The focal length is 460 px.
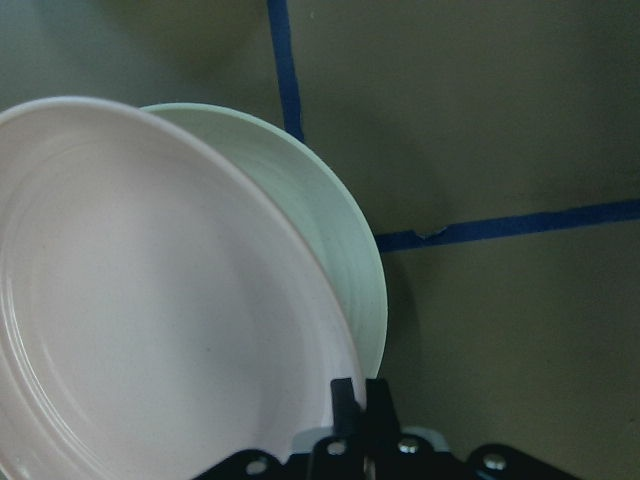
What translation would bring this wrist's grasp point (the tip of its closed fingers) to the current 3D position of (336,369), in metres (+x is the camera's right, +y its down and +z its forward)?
(-0.007, -0.010, 0.011)

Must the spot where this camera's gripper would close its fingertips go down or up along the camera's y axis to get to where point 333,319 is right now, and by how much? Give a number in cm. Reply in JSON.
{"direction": "up", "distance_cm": 3.0}

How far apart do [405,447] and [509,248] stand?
0.150 m

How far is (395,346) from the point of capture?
24.7 cm

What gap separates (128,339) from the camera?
20.6 cm

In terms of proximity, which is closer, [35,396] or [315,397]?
[315,397]

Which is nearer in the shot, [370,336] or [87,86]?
[370,336]

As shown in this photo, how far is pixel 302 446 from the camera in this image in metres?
0.127

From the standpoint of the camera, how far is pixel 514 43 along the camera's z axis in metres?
0.223

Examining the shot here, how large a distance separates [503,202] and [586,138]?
49mm

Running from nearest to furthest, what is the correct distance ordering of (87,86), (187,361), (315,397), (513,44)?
(315,397)
(187,361)
(513,44)
(87,86)

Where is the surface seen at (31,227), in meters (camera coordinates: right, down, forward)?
(-0.125, -0.005, 0.197)

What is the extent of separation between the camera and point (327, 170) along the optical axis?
0.213m

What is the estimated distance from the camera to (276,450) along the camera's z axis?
0.631ft

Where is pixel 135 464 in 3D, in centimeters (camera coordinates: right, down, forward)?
(-8.7, 10.4, 21.3)

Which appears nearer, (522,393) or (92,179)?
(92,179)

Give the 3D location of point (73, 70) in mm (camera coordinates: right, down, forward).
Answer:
(-137, -92, 252)

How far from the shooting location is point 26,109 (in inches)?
6.39

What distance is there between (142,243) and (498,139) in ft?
0.569

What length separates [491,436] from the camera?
0.810 ft

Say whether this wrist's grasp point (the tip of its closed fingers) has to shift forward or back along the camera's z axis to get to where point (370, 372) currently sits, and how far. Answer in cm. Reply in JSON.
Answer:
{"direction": "forward", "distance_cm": 6.3}

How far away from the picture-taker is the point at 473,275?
238mm

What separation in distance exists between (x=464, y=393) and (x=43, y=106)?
0.232m

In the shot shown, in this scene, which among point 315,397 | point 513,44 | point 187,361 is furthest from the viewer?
point 513,44

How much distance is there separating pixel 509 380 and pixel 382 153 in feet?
0.445

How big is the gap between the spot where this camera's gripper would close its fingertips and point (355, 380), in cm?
1.1

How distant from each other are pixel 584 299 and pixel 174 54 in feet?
0.807
